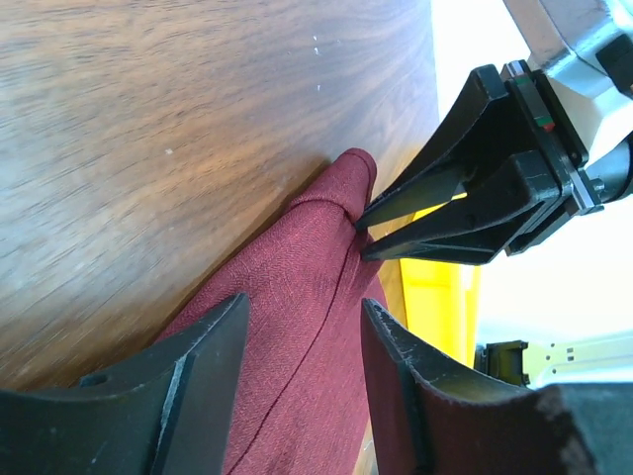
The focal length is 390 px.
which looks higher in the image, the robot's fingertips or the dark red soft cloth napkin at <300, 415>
The robot's fingertips.

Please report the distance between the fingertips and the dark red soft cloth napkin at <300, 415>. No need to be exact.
Roughly 7 centimetres.

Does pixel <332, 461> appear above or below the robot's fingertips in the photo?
Below.

